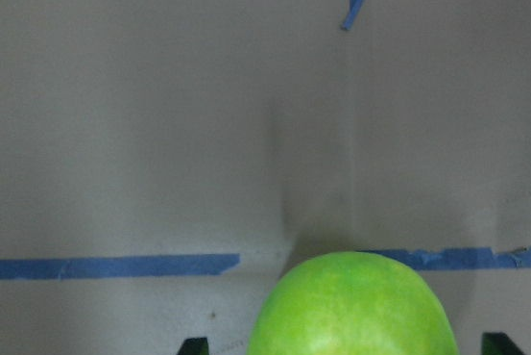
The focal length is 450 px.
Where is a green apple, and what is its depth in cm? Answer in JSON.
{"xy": [352, 338], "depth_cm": 13.6}
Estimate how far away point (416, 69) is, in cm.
18.4
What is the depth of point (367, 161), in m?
0.190
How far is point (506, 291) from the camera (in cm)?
19.4
